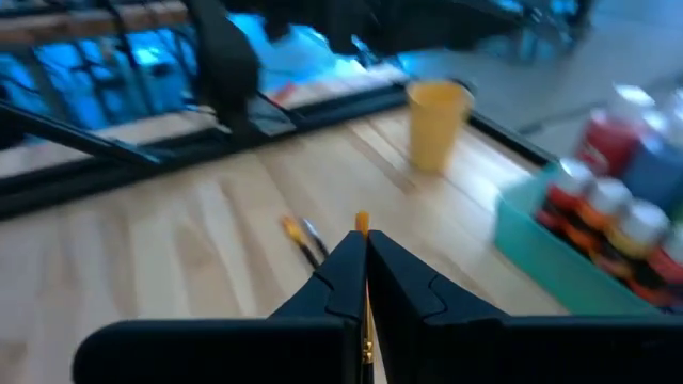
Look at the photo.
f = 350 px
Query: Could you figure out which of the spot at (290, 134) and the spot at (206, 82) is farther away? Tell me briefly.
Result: The spot at (290, 134).
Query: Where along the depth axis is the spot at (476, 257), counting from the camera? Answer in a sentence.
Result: I'd say 381 mm.
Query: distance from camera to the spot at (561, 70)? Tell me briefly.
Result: Around 2883 mm.
